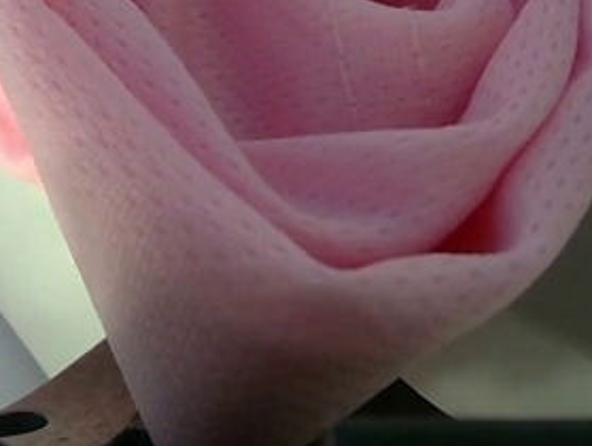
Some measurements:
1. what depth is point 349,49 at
3.5 inches
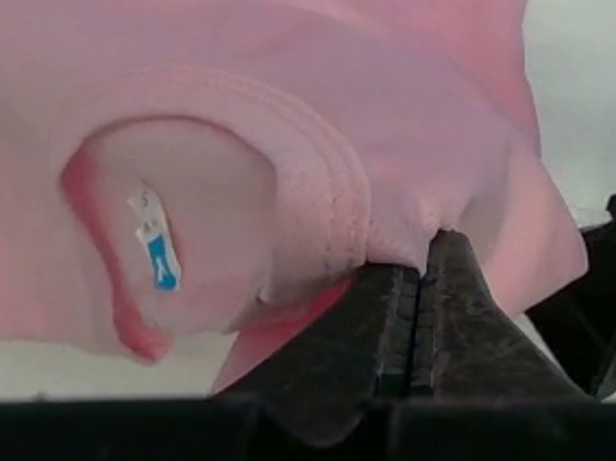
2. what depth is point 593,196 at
18.1 inches
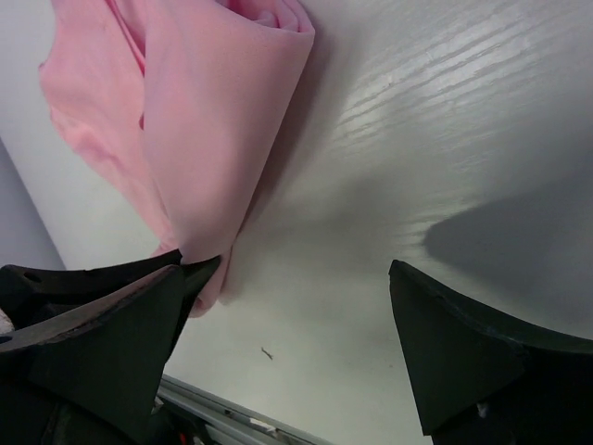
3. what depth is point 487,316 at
3.5 inches
